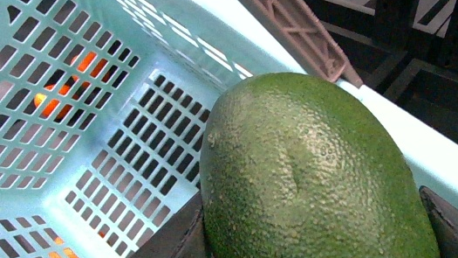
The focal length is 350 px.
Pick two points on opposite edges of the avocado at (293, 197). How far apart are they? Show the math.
Physical span ≈ 5.2 cm
Edges: (202, 197), (420, 197)
Apparent span = 420 − 202 = 218 px
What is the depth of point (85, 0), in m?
0.296
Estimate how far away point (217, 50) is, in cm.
21.2
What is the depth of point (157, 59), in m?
0.396
